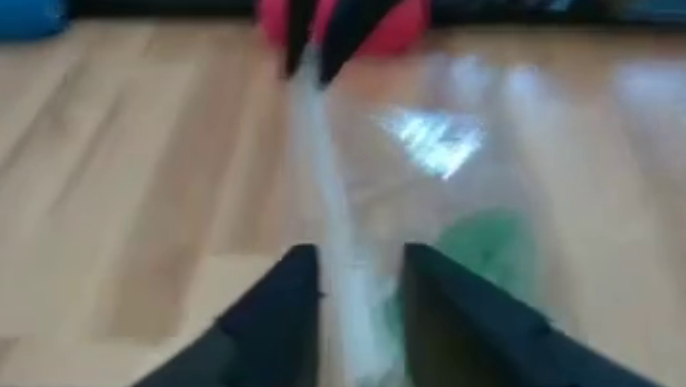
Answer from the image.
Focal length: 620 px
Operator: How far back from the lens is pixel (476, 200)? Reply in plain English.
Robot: Roughly 330 millimeters.
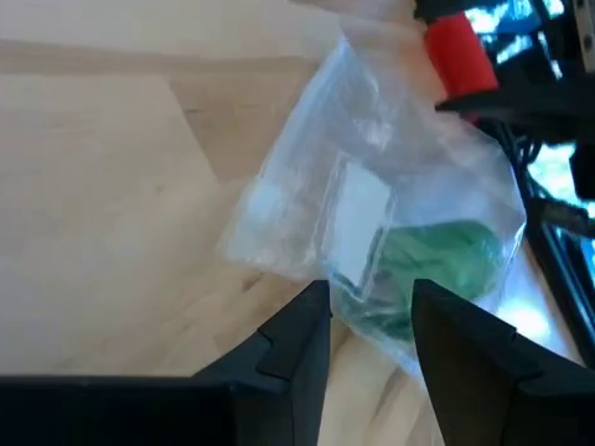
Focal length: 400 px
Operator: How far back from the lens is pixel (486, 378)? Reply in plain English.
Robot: Roughly 60 millimeters.
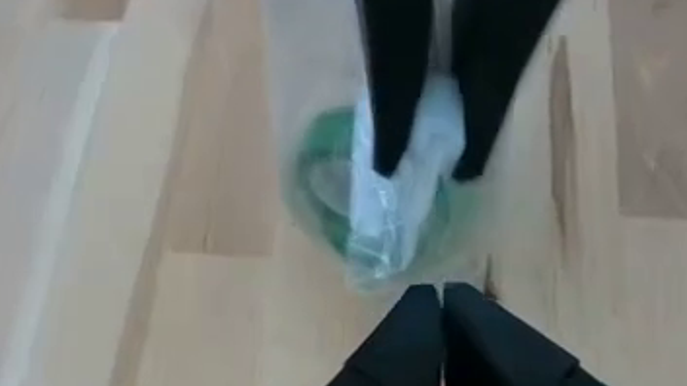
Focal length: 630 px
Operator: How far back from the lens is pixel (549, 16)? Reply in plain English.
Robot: Roughly 92 millimeters.
